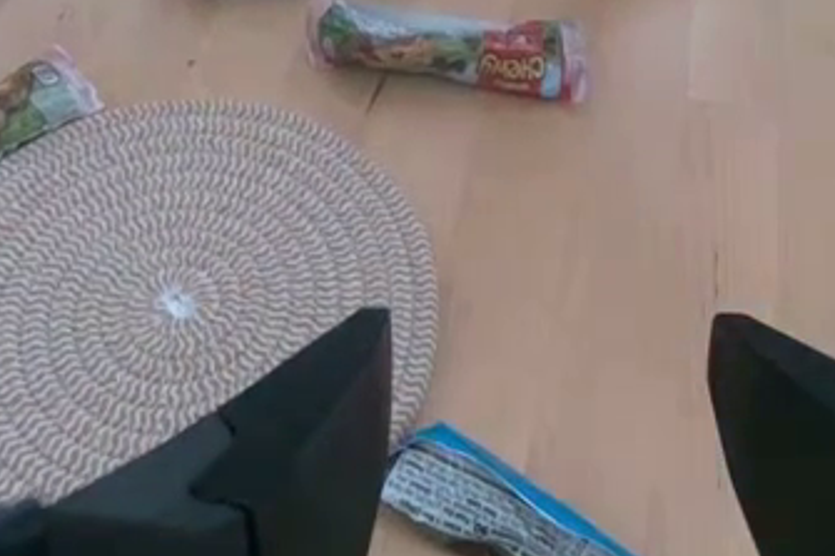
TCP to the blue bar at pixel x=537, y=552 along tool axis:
11.3 centimetres
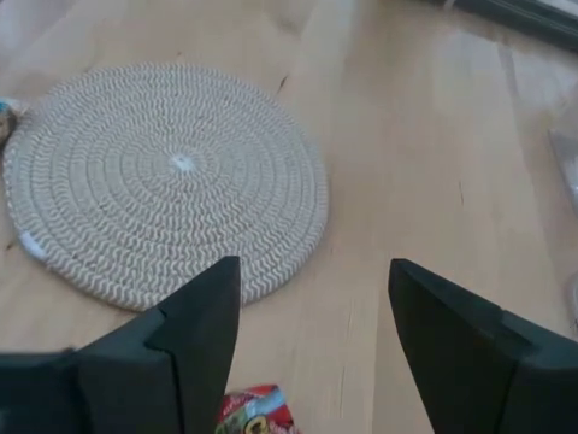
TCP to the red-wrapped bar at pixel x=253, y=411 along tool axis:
3.4 centimetres
